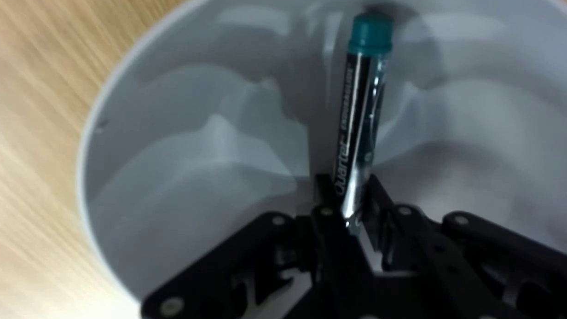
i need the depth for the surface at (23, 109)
~156 mm
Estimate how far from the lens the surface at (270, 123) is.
~159 mm
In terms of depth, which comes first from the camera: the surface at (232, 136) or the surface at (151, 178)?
the surface at (151, 178)
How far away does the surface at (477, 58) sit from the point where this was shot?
~119 mm
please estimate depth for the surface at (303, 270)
~125 mm
